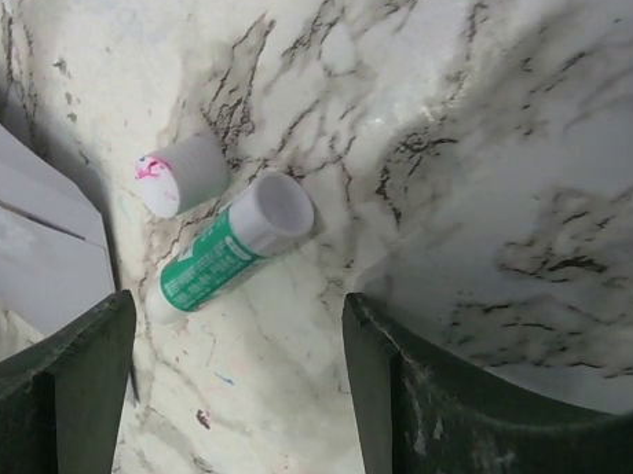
Measured at the fingertips, my distance to the envelope located at (14, 223) is 176 millimetres.
